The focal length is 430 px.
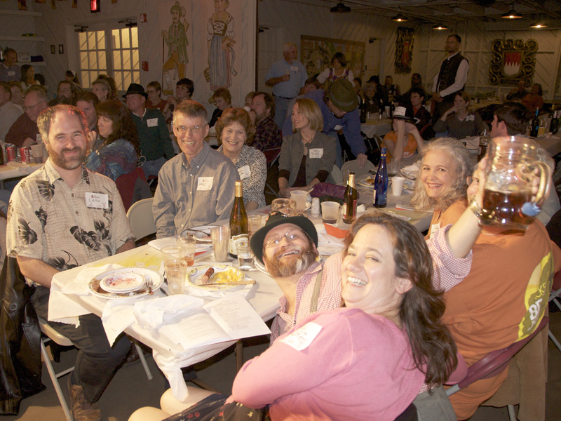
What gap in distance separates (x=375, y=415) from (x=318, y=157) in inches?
124

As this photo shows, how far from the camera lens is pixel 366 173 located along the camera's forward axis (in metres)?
4.02

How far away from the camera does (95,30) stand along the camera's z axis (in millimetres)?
10195

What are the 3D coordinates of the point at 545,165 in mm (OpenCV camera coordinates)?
(677, -115, 1087)

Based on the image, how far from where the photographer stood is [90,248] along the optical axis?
2.29 metres

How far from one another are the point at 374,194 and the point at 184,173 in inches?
52.1

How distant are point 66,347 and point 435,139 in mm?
2651

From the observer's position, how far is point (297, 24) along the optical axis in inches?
397

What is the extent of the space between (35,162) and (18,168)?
29cm

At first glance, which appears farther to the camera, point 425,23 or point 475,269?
point 425,23

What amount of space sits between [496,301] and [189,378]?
1522 millimetres

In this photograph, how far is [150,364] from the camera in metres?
2.70

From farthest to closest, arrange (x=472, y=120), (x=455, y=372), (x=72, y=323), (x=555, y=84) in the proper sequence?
1. (x=555, y=84)
2. (x=472, y=120)
3. (x=72, y=323)
4. (x=455, y=372)

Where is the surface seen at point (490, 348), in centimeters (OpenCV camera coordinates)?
(79, 52, 159)

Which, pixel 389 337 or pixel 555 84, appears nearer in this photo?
pixel 389 337

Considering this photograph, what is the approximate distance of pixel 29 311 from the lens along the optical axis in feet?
6.80

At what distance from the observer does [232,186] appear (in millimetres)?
2838

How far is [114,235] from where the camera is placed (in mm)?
2393

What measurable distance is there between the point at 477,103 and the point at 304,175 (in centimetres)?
1018

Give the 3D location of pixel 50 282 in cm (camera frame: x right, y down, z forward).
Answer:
(-112, 35, 207)

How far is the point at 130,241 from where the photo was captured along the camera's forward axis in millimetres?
2406

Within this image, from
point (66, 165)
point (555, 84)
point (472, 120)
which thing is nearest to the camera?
point (66, 165)

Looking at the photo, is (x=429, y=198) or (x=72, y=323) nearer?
(x=72, y=323)
